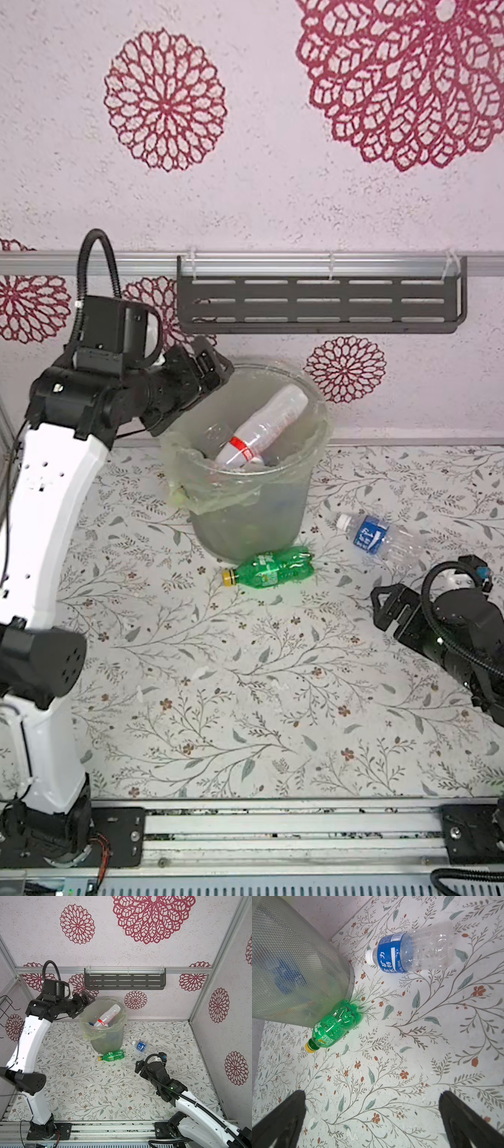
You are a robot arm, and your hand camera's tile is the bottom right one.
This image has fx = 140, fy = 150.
Operator: Depth to the green bottle seen at (x=335, y=1024), please. I need it in centimeters. Leave out the unit.
Robot: 29.4
Operator: how far sideways is the green bottle seen at (x=335, y=1024) from the tool tip
I need it in centimeters. Leave out the unit. Positive means left.
Robot: 8.2
